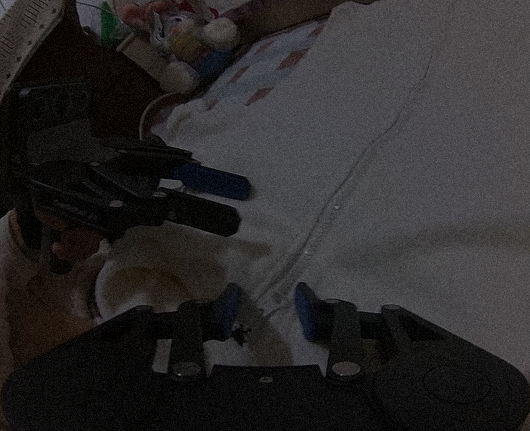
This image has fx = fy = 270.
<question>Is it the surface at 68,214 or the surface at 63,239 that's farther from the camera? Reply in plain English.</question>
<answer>The surface at 63,239 is deeper.</answer>
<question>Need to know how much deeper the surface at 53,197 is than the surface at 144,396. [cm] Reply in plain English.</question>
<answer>The surface at 53,197 sits 7 cm further back.</answer>
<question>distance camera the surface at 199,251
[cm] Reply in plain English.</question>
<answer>I'd estimate 17 cm.</answer>
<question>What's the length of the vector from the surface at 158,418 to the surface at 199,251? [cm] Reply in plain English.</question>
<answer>Roughly 14 cm.</answer>
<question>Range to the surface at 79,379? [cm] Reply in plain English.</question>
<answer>Its depth is about 4 cm.</answer>
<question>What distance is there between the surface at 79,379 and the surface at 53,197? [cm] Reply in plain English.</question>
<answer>Looks like 11 cm.</answer>
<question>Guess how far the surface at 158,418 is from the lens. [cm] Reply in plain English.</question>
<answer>It's roughly 4 cm from the lens.</answer>
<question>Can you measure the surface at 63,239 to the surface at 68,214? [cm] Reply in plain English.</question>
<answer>Around 6 cm, point to point.</answer>
